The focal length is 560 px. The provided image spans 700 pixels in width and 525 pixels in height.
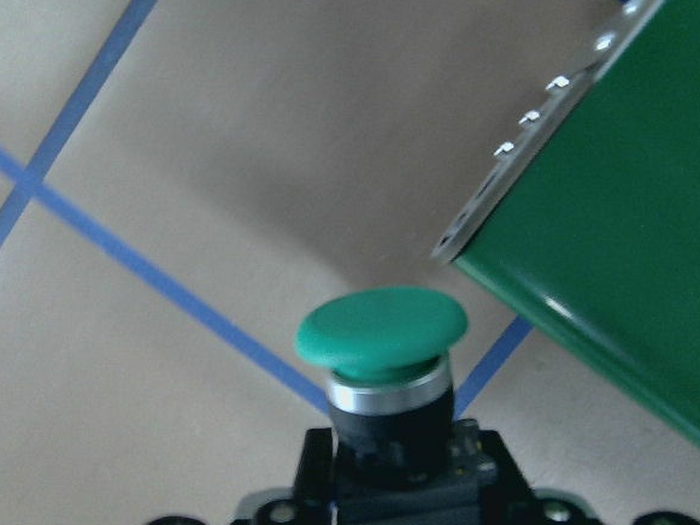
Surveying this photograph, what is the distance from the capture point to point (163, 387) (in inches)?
11.46

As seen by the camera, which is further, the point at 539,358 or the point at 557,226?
the point at 539,358

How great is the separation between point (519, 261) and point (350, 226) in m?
0.097

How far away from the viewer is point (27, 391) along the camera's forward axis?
11.66 inches

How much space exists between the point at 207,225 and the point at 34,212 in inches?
3.42

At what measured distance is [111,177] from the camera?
274mm

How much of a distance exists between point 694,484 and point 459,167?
204mm

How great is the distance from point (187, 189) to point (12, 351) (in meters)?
0.126

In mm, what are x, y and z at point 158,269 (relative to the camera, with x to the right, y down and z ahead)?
(-95, 3, 281)

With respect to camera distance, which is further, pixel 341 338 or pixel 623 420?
pixel 623 420

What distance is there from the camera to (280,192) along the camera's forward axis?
0.271m

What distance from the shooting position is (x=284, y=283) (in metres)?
0.278

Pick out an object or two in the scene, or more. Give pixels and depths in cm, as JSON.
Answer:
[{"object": "green button", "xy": [383, 334], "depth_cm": 14.3}]

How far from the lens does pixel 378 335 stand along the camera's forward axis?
5.60 inches

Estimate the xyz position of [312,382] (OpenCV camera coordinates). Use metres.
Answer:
(-0.019, 0.061, 0.286)

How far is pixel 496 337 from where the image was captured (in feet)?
0.904

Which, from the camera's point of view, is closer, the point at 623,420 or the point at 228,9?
the point at 228,9

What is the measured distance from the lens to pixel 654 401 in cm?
20.7
